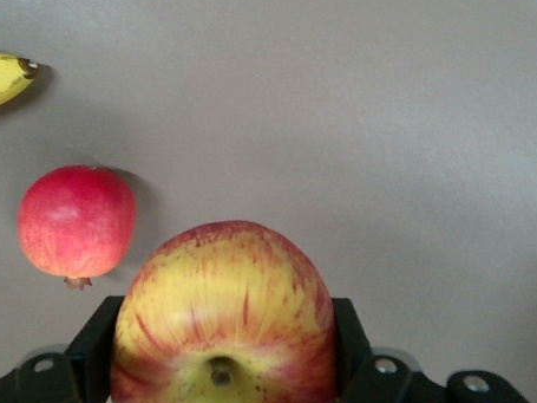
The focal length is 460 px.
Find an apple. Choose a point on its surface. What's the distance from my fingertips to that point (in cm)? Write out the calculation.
Where the fingertips would meet: pixel (227, 331), depth ≈ 16.4 cm
Apple: pixel (224, 351), depth ≈ 12.6 cm
Forward = object depth - fingertip depth = 12.6 - 16.4 = -3.8 cm
Right of the fingertips ≈ 0.2 cm
Down from the fingertips ≈ -0.9 cm
Distance = √(forward² + right² + down²) = √((-3.8)² + 0.2² + (-0.9)²) = 3.9 cm
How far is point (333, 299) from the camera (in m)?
0.154
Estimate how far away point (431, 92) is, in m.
0.354
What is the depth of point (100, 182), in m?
0.304
